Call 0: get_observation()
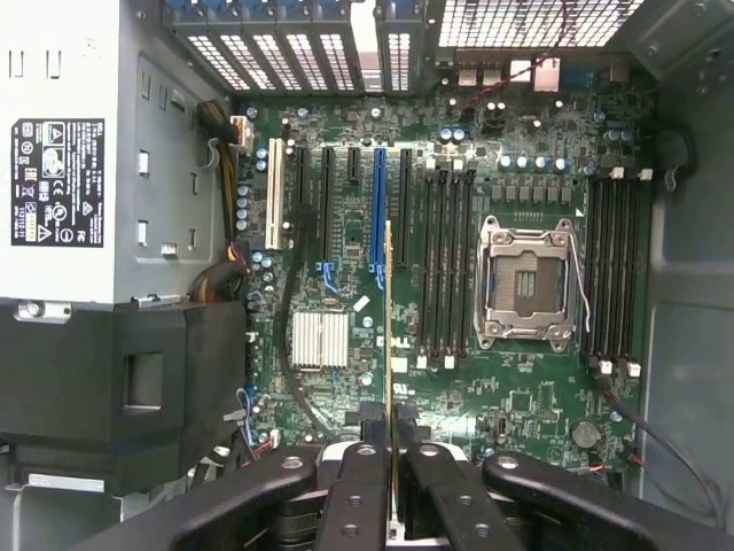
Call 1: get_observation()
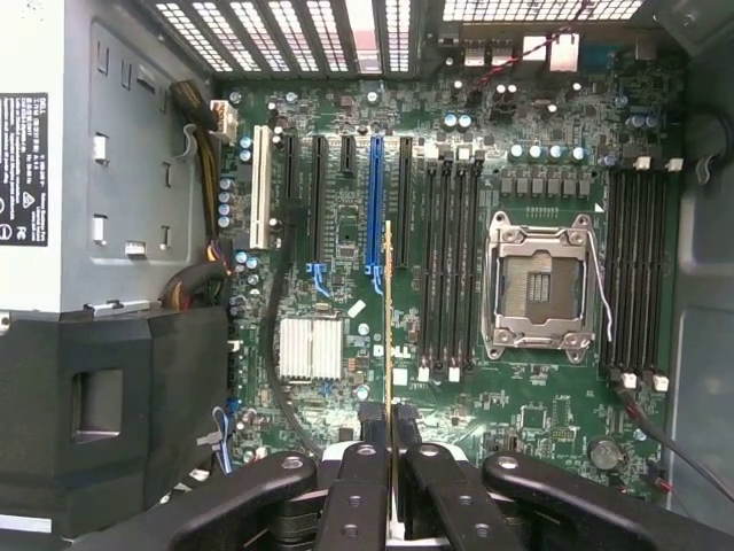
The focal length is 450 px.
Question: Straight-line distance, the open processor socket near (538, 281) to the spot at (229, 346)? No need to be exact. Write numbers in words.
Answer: Twenty-two centimetres.

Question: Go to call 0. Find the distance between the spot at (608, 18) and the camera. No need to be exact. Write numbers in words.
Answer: Twenty-seven centimetres.

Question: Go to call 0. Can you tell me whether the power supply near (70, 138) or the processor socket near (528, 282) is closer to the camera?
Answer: The power supply.

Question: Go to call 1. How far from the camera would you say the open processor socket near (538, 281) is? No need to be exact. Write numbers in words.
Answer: Thirty-one centimetres.

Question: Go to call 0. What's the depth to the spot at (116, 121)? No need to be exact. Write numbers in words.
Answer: Twenty-two centimetres.

